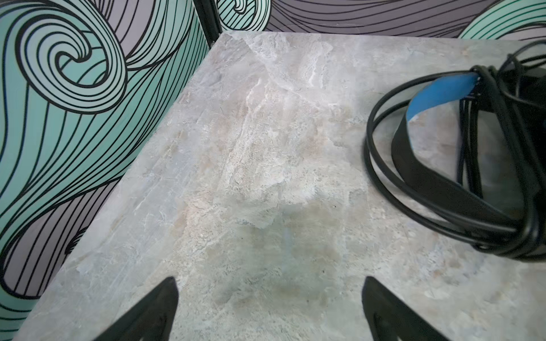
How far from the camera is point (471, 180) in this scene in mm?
188

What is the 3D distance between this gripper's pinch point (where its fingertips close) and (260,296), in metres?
0.083

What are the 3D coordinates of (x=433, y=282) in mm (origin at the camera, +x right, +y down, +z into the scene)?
(134, 81, 155)

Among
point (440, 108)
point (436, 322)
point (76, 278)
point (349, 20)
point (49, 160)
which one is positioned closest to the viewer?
point (436, 322)

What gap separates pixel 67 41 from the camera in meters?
0.211

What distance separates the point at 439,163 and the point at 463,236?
0.264ft

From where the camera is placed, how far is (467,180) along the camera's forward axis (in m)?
0.190

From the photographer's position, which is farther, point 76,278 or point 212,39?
point 212,39

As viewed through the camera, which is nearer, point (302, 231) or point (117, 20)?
point (302, 231)

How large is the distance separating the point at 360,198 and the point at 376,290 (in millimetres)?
124

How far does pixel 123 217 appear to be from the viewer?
21.4 centimetres

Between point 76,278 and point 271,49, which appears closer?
point 76,278

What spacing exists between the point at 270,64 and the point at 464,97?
0.257m

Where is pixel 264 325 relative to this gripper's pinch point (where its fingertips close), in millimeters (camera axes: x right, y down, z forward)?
(-3, 62, 59)

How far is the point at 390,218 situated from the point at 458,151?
0.113 m

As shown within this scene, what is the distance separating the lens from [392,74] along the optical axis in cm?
27.7

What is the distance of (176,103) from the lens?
0.984 feet

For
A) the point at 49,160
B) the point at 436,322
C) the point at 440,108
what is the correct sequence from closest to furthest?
the point at 436,322
the point at 49,160
the point at 440,108

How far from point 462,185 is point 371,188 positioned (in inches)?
3.36

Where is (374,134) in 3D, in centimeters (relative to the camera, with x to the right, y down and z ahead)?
(12.7, -4.6, 23.0)

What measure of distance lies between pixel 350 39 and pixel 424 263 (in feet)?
1.101

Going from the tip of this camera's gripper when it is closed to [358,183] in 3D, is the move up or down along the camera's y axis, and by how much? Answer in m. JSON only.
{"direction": "up", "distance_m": 0.043}

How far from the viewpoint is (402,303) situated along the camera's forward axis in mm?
74

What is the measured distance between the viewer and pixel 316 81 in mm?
289

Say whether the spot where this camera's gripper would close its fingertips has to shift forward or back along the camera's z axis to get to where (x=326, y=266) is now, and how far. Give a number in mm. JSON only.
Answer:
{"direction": "forward", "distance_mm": 75}

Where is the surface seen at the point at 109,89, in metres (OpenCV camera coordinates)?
(-0.214, -0.109, 0.258)

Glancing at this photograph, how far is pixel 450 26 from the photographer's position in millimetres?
310
